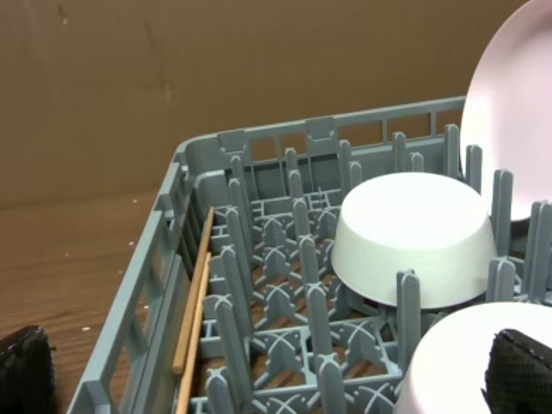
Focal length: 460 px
Q1. how far ahead of the gripper tips is the pinkish plate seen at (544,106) along its axis
a) 181 mm
b) 105 mm
c) 312 mm
A1. c) 312 mm

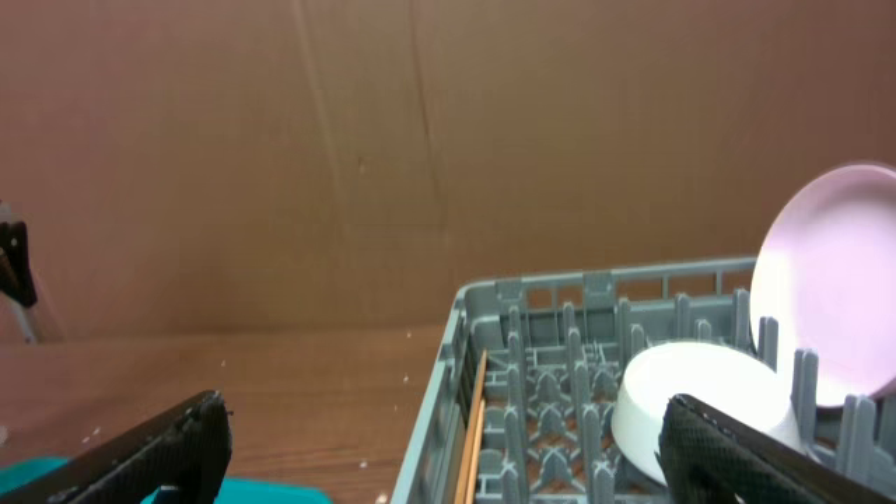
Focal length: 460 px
Q2. how far ahead of the gripper tips is the pinkish plate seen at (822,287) along its axis
a) 626 mm
b) 175 mm
c) 268 mm
d) 409 mm
A2. c) 268 mm

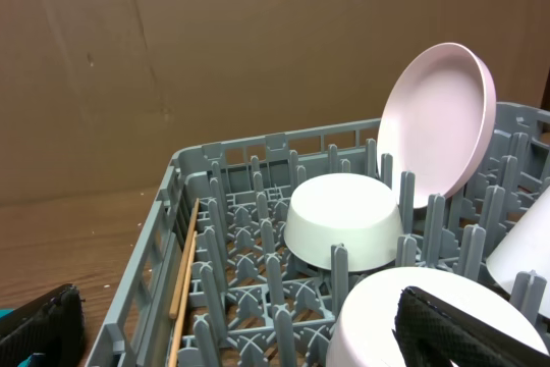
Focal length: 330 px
Q3. how far ahead of the gripper tips is the pinkish plate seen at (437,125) along its axis
a) 554 mm
b) 312 mm
c) 982 mm
A3. b) 312 mm

